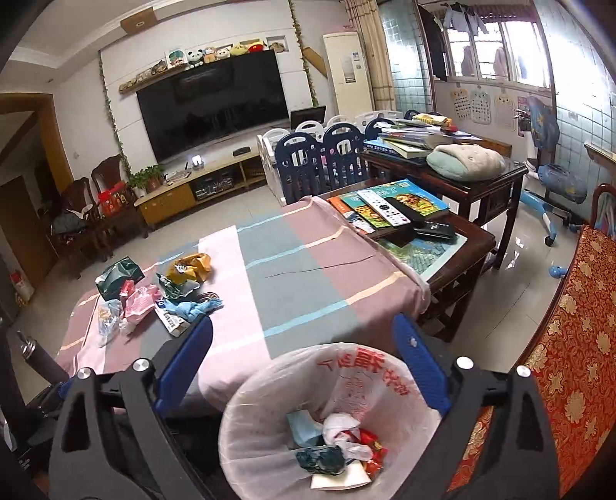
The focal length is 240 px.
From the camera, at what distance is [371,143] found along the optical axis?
0.857m

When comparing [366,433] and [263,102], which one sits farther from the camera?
[263,102]

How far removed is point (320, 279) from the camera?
47.2 cm

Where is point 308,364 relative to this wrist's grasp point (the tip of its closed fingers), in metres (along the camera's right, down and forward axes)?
(0.005, 0.134, 0.192)

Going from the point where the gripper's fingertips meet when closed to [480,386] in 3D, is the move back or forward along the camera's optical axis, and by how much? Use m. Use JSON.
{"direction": "back", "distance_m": 0.074}

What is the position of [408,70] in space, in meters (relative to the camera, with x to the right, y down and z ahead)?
(1.260, -2.183, 2.071)

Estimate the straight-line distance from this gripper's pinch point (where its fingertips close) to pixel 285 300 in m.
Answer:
0.324

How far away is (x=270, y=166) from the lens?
1856mm

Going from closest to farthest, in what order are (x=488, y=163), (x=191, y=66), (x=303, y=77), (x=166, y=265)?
(x=488, y=163) < (x=166, y=265) < (x=191, y=66) < (x=303, y=77)

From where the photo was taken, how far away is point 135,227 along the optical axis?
2398 millimetres

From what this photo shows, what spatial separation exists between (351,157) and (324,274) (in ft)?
5.169

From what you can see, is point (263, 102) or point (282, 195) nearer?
point (282, 195)

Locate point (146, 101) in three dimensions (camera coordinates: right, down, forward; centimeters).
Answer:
(-180.0, -168.1, 183.9)

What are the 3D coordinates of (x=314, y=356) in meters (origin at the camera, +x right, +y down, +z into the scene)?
(0.014, 0.157, 0.324)

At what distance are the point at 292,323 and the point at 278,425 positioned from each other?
0.641 ft

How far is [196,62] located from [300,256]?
2732 mm

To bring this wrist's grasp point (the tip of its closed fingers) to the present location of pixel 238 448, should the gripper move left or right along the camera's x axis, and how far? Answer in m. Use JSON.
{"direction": "left", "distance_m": 0.092}

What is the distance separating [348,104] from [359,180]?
1.242m

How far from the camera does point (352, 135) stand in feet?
5.581

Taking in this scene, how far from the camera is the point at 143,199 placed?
6.763ft

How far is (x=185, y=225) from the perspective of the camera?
7.115 feet

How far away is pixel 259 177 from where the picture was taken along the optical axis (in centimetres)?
250.9

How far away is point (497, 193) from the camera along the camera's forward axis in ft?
1.966

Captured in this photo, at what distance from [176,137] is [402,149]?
2.564m

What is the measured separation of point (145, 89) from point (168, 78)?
29.6 cm

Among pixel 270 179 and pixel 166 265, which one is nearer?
pixel 166 265

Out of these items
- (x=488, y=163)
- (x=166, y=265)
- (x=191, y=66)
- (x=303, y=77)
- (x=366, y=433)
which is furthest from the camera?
(x=303, y=77)
